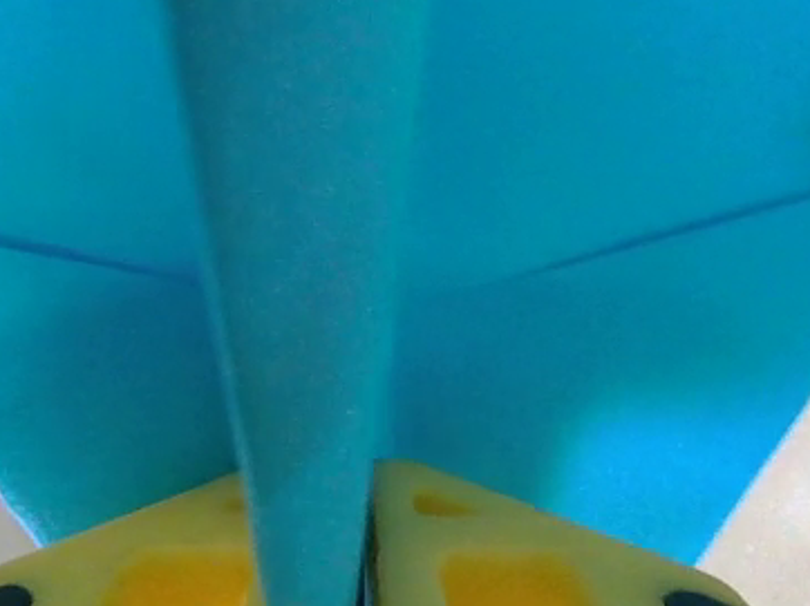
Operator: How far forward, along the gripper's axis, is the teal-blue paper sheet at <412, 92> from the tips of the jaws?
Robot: 10 mm
